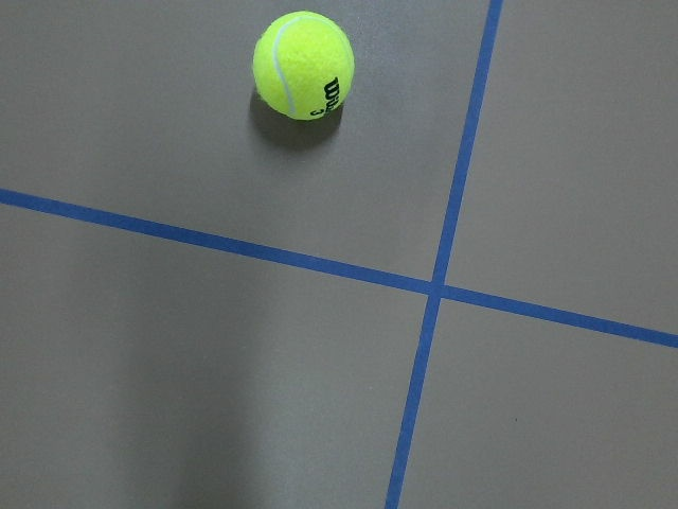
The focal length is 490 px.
**Question:** How much distance separates the camera from the point at (280, 39)? In centimeters, please.
**Answer:** Roughly 30.6 cm

**Question:** How much distance separates the camera from the point at (270, 387)? In centimeters, please.
**Answer:** Roughly 35.8 cm

**Question:** How much distance separates the camera from the point at (474, 200)? In centimeters, please.
**Answer:** Roughly 37.6 cm

**Question:** How much distance separates the camera from the point at (280, 237)? In centimeters, please.
**Answer:** Roughly 36.2 cm

**Question:** How much distance separates the camera from the point at (5, 177)? In centimeters, please.
**Answer:** Roughly 34.6 cm

**Question:** How much distance separates the camera from the point at (86, 129)? In centimeters, please.
**Answer:** Roughly 35.2 cm

**Question:** 60 cm — is the point at (327, 425) closer than that to the camera?
**Answer:** Yes

**Question:** Checking: how far is the point at (280, 39) from the point at (474, 200)? In centimeters, please.
**Answer:** Roughly 18.3 cm

